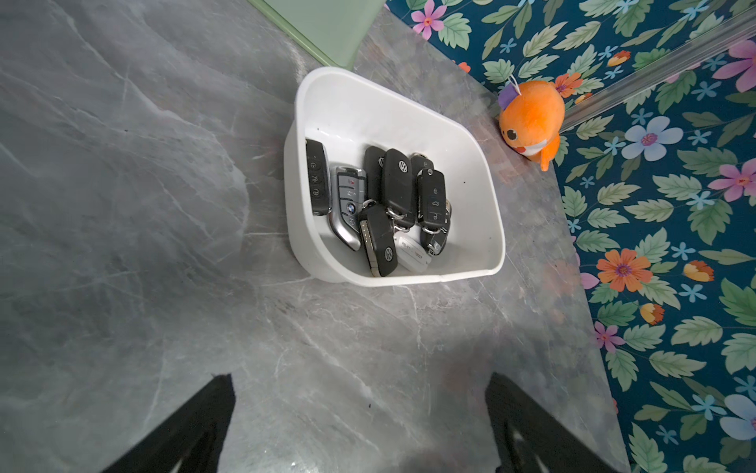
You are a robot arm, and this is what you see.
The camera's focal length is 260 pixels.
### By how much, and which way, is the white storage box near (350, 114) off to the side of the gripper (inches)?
left by 0.6 inches

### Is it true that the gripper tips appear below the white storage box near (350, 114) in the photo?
yes

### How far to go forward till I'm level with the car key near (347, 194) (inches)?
6.9 inches

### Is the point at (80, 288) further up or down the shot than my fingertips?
up

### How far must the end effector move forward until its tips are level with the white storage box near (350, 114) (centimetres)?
21.1 centimetres

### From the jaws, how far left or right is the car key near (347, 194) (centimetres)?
left by 1.7 centimetres

